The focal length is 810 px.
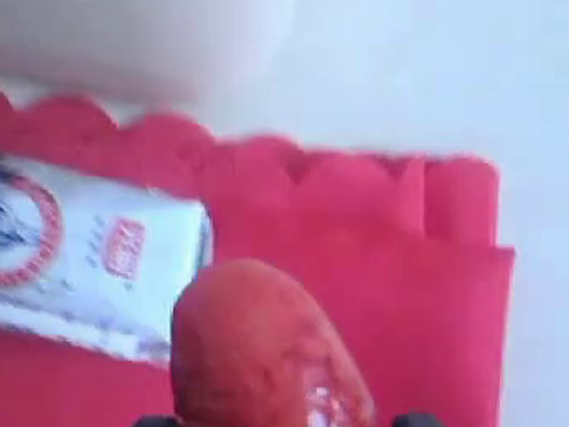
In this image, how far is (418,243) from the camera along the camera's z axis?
274 millimetres

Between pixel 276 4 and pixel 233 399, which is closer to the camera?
pixel 233 399

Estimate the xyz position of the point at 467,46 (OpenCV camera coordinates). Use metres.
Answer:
(0.068, -0.062, 0.308)

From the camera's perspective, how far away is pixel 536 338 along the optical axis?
28.5cm

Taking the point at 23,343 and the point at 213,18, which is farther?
the point at 23,343

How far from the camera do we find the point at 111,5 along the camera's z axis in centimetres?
21.2

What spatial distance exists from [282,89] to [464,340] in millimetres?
112

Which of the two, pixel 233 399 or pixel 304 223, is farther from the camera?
pixel 304 223

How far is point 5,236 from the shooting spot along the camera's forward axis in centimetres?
23.5

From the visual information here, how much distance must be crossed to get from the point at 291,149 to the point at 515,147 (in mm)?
82

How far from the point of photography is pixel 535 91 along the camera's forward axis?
306 mm

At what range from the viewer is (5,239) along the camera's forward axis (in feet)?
0.770

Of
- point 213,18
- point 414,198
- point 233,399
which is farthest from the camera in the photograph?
point 414,198

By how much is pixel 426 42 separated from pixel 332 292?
104 millimetres

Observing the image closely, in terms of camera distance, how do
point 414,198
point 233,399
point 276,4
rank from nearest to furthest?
point 233,399, point 276,4, point 414,198

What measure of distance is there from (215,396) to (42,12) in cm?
15.7

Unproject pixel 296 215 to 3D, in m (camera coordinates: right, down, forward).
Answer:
(0.004, 0.001, 0.283)

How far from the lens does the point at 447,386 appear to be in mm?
262

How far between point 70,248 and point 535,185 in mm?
167

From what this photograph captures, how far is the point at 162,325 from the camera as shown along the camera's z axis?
23.4cm

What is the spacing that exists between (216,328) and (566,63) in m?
0.244

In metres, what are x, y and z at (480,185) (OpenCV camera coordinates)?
(0.069, -0.010, 0.290)

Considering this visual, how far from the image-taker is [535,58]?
1.012 feet
